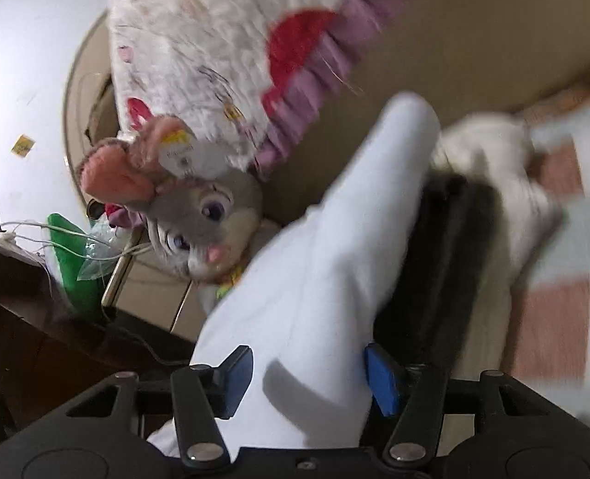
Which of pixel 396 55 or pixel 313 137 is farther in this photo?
pixel 313 137

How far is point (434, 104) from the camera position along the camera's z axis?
32.8 centimetres

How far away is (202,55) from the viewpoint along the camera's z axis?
1.228ft

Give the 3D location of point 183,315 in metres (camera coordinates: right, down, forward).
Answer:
(-0.260, 0.173, 0.765)

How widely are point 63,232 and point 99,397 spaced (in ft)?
2.62

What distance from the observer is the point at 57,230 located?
690 mm

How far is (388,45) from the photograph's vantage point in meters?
0.28

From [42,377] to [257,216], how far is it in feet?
1.57

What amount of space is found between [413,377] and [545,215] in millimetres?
212

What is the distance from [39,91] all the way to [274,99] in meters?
1.17

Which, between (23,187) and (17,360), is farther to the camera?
(23,187)

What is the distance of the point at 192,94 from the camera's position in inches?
17.77

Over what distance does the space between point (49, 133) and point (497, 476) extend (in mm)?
1359

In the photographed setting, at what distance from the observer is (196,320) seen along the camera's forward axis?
770 mm

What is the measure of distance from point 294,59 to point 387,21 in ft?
0.37

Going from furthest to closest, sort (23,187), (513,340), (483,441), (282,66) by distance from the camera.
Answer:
1. (23,187)
2. (282,66)
3. (513,340)
4. (483,441)

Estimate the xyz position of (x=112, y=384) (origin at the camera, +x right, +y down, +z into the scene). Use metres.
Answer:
(-0.049, 0.038, 0.078)

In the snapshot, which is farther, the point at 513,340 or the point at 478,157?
the point at 478,157

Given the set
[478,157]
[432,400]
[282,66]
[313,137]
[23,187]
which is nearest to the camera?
[432,400]

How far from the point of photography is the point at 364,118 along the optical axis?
38.3 centimetres

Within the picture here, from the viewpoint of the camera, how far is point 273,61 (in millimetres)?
342

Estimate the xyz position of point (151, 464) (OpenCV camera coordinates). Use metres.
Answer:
(-0.025, 0.038, 0.047)

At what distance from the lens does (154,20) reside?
14.16 inches
